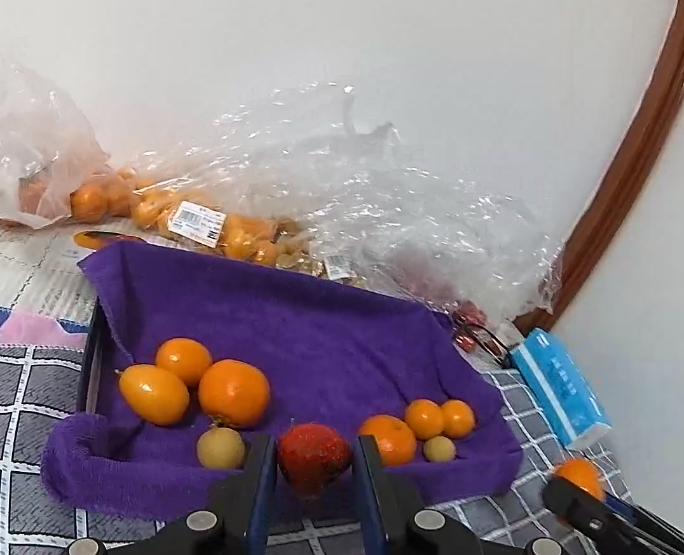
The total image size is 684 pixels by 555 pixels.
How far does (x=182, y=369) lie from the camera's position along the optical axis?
0.709 feet

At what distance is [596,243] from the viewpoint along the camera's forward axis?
0.642 m

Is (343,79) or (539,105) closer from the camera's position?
(343,79)

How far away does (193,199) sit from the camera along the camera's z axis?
0.391 metres

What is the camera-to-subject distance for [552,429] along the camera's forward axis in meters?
0.398

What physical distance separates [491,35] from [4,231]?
623 mm

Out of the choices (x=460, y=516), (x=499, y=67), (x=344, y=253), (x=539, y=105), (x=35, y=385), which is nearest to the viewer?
(x=35, y=385)

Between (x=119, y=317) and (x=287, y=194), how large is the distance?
252 millimetres

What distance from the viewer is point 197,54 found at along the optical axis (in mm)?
377

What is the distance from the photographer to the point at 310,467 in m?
0.103

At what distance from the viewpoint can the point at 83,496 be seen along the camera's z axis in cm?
13.0

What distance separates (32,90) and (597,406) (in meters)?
0.650

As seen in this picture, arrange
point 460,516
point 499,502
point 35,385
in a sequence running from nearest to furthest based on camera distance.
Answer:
point 35,385, point 460,516, point 499,502

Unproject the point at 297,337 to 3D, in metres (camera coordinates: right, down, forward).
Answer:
(-0.039, 0.052, 0.334)

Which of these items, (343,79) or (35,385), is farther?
(343,79)

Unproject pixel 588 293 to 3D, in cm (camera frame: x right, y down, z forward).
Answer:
(48.1, 1.0, 65.4)

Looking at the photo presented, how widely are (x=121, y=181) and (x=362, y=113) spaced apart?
30.2cm

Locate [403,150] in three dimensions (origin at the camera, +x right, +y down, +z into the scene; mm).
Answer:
(85, -177, 514)

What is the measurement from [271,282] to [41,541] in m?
0.278

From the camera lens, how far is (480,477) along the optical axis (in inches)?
10.14

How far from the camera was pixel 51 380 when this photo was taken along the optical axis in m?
0.180

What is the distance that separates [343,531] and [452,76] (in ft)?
1.743

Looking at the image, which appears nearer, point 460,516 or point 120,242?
point 460,516
